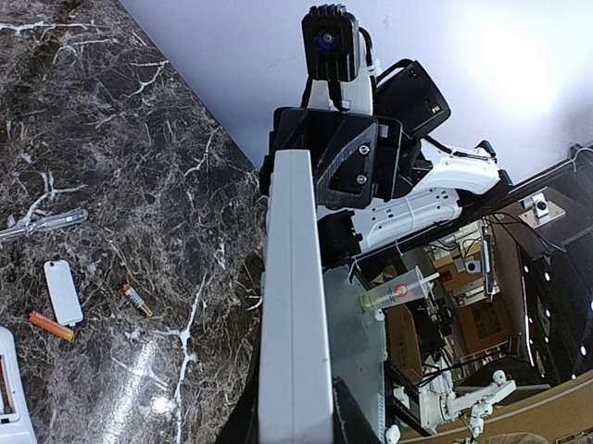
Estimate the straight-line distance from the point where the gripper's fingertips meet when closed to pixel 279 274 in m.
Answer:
0.04

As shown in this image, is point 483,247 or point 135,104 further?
point 483,247

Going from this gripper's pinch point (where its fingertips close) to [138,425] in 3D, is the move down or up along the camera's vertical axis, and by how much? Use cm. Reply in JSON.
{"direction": "down", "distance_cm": 14.1}

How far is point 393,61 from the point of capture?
56.7 centimetres

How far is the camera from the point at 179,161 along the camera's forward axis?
1.519ft

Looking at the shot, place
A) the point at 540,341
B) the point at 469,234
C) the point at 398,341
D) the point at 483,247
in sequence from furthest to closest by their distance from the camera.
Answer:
the point at 540,341, the point at 398,341, the point at 469,234, the point at 483,247

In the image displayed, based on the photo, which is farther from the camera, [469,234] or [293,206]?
[469,234]

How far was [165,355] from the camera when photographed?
0.31m

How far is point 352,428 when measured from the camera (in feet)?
0.21

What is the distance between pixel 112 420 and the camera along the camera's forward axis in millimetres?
221

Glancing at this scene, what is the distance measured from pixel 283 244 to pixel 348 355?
62.7 cm

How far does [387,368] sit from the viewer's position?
2.626 ft

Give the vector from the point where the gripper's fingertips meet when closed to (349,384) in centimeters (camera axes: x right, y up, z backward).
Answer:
(12.8, -28.8, -51.7)

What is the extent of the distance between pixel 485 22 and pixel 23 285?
2.724 feet

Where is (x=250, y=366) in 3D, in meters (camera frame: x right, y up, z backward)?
(-0.052, -0.198, -0.407)

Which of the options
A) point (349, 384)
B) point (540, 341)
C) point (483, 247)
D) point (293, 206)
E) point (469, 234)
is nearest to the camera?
point (293, 206)

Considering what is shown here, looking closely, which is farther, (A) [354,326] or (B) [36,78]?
(A) [354,326]

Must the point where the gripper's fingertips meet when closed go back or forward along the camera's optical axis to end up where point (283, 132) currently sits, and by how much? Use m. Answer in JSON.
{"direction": "forward", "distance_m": 0.110}

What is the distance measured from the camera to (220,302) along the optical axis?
1.373 ft

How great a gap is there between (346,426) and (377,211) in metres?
0.50

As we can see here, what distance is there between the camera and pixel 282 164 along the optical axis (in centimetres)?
16.0

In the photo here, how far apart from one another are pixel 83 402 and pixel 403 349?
2147 mm

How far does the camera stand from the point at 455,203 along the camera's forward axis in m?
0.50

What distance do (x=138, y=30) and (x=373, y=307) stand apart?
88.2 centimetres

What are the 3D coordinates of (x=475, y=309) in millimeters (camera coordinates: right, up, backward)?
(3225, -1483, -4697)

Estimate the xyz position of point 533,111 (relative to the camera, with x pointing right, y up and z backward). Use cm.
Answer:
(57.0, 26.1, -55.7)

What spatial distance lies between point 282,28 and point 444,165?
41.5 centimetres
